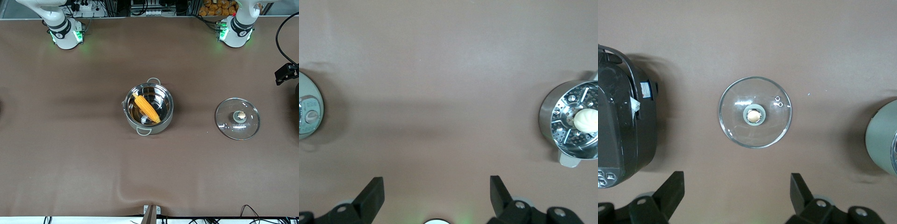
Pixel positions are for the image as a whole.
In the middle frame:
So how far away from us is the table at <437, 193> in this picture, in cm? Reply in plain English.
The table at <437, 193> is at a depth of 67.6 centimeters.

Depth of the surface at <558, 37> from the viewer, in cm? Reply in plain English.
The surface at <558, 37> sits 54.9 centimeters from the camera.

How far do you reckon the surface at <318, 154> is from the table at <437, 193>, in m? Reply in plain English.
Measured in 3D, the distance from the surface at <318, 154> to the table at <437, 193> is 0.464 meters.

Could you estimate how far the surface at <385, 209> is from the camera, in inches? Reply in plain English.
In this image, the depth of the surface at <385, 209> is roughly 27.6 inches.

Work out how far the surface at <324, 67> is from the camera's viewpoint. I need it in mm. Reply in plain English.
Measured from the camera, the surface at <324, 67> is 599 millimeters away.

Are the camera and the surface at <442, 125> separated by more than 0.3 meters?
yes

